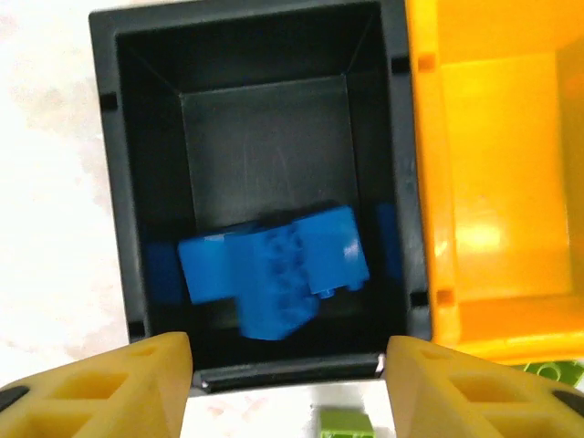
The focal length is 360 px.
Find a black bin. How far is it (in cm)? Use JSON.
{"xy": [250, 109], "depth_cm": 21.1}
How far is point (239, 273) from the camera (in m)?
0.180
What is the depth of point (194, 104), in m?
0.211
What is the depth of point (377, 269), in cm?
18.3
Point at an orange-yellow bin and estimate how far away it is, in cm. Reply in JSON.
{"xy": [497, 64], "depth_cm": 20.7}
